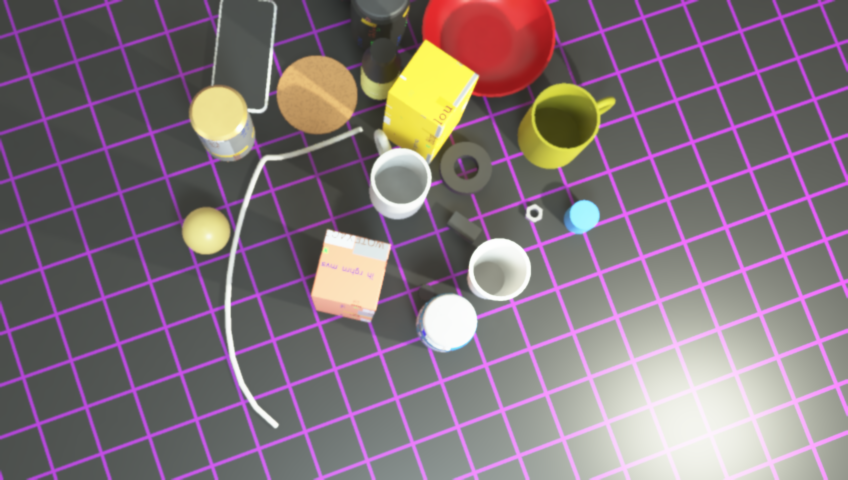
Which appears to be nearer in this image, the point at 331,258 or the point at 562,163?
the point at 331,258

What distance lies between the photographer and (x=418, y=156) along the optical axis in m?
1.272

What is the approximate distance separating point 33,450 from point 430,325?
1.640 feet

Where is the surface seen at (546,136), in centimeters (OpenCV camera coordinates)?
(15.7, -13.3, 137.7)

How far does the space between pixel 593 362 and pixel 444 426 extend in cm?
20.4

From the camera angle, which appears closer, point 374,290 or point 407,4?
point 374,290

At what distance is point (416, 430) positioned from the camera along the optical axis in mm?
1319

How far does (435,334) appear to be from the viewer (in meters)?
1.240

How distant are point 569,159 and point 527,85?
0.107 m

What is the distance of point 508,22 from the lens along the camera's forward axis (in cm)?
139.4

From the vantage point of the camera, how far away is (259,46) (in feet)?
4.463

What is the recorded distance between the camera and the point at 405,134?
1.289m

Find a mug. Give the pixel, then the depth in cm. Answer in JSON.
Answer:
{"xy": [398, 180], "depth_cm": 135.5}

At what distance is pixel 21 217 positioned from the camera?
4.322 ft

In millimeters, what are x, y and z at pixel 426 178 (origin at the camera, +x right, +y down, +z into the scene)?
(3, -74, 1293)

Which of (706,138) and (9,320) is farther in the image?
(706,138)

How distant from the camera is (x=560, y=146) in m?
1.377

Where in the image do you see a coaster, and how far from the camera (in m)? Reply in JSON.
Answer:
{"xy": [317, 95], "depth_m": 1.362}

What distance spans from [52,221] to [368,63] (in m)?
0.437
